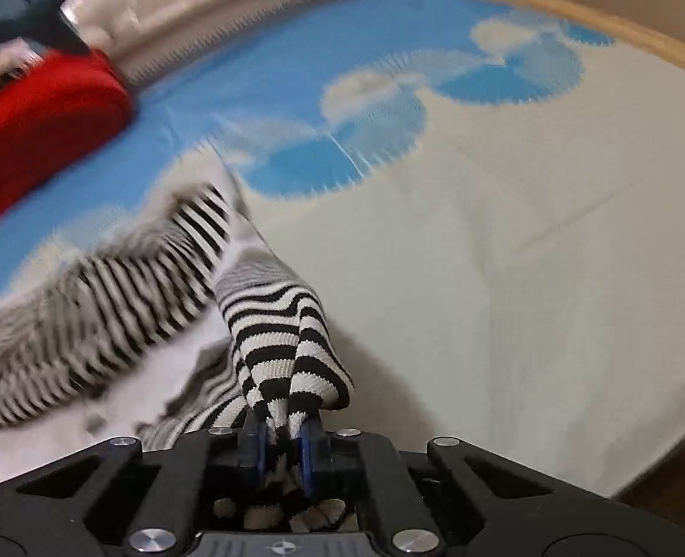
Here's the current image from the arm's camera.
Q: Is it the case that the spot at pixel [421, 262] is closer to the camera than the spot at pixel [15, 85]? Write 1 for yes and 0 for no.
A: 1
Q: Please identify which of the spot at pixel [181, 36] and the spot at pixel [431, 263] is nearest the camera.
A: spot at pixel [431, 263]
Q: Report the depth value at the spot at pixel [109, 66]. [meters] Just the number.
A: 0.985
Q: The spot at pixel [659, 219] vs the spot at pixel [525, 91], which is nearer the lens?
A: spot at pixel [659, 219]
